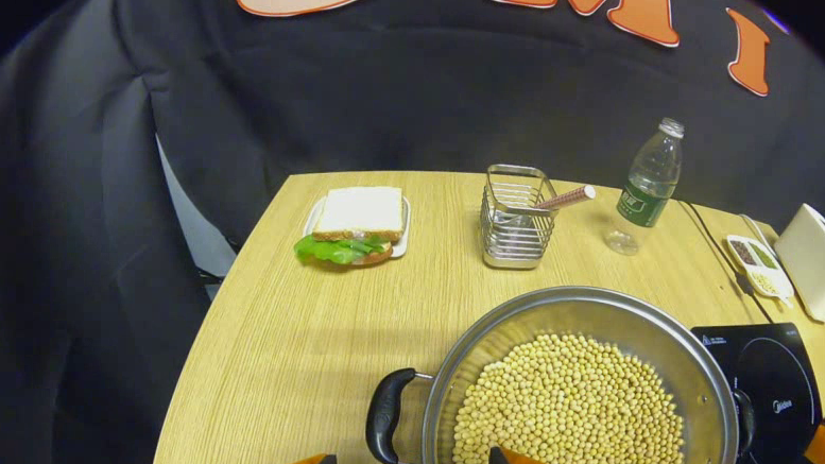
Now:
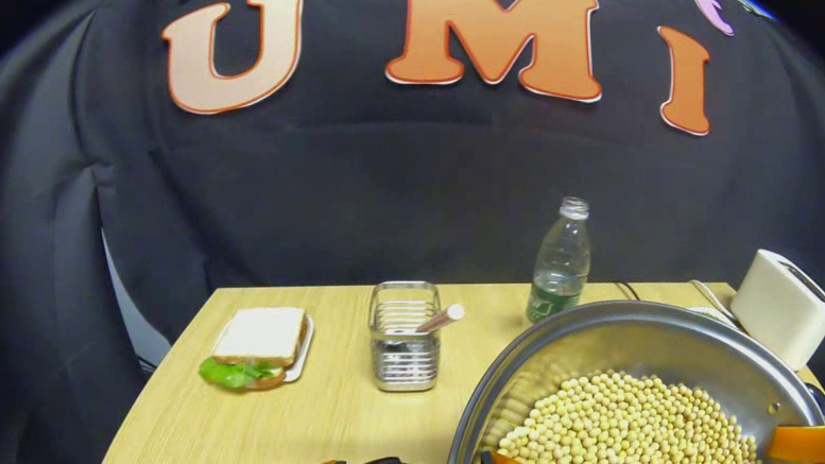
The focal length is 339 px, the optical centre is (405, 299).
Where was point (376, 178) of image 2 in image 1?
[467, 79]
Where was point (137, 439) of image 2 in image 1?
[226, 329]
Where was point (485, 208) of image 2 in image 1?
[568, 118]
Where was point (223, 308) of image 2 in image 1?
[302, 193]
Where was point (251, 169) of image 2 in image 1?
[334, 64]
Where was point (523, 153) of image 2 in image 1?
[608, 76]
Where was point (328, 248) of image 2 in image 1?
[411, 142]
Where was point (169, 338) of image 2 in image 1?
[229, 235]
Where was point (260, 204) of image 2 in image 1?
[342, 97]
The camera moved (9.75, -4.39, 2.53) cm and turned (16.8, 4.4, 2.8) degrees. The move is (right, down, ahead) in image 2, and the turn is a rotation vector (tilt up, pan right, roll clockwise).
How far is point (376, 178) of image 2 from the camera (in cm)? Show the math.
Same point in image 1: (467, 79)
Lens distortion: too large to triangulate
Depth by eye: about 54.2 cm
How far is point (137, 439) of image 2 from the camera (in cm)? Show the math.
Same point in image 1: (226, 329)
Lens distortion: too large to triangulate
Depth by eye: about 28.2 cm
